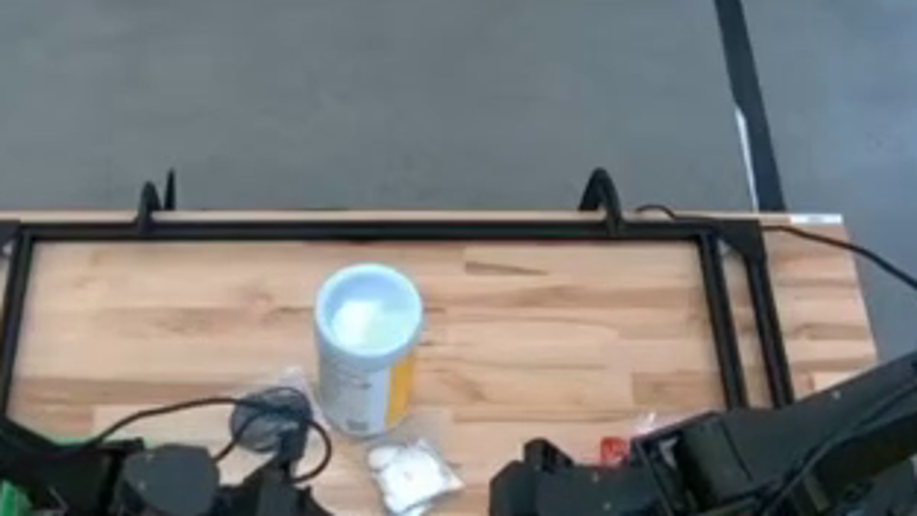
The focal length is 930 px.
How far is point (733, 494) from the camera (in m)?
0.676
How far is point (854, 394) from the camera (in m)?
0.674
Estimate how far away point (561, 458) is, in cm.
85.0
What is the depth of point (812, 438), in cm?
67.6
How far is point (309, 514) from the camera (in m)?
0.825
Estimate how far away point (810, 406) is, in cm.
68.3
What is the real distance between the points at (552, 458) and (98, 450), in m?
0.400
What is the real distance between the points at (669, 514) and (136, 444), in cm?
43.6
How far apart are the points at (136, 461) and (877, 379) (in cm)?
55.7
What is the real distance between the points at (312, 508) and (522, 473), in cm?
19.0
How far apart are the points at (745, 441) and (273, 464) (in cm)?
37.0
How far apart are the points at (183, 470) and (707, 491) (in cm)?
39.9
